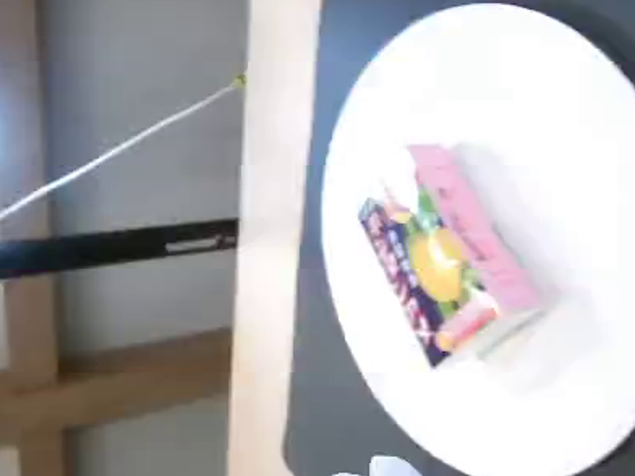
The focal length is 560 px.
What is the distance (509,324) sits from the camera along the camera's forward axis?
0.708ft

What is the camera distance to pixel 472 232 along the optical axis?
8.73 inches

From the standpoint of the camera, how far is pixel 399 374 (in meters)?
0.28

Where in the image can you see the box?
(451,256)

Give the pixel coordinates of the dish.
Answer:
(605, 153)

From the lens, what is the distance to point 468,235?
22.0cm

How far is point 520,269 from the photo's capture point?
0.22m

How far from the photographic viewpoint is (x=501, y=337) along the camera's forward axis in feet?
0.74

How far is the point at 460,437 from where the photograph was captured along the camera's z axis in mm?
249

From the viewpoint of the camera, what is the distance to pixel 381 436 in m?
0.31
